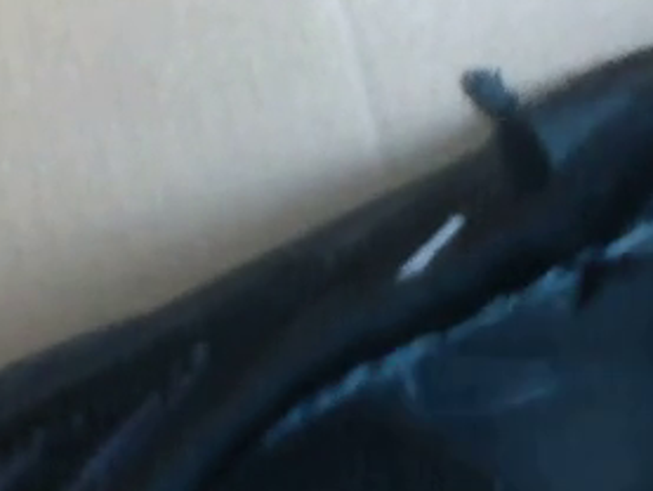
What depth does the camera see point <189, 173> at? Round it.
It's about 17 cm away.

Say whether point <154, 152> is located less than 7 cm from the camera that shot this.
No

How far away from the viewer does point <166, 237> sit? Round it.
Maybe 17 cm.

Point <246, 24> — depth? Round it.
The depth is 18 cm.

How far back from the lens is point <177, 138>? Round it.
Approximately 17 cm.

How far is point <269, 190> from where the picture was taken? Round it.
About 18 cm from the camera.

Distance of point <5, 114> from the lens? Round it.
17 cm, roughly.

